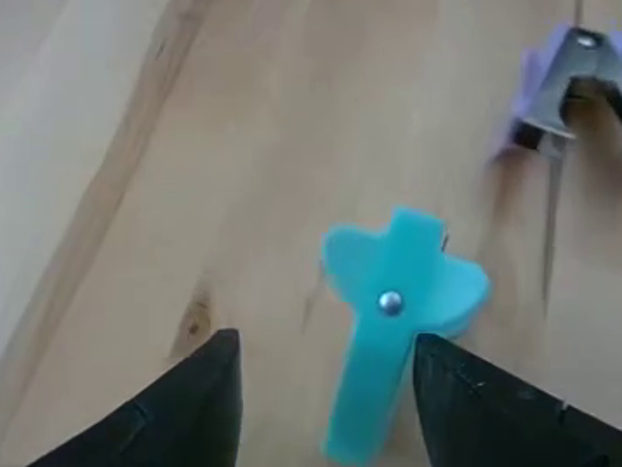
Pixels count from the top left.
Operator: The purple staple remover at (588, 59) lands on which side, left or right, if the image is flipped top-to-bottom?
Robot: right
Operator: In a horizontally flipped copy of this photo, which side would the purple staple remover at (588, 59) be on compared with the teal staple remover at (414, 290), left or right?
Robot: left
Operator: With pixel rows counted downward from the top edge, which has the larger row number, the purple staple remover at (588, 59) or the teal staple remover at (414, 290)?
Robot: the teal staple remover
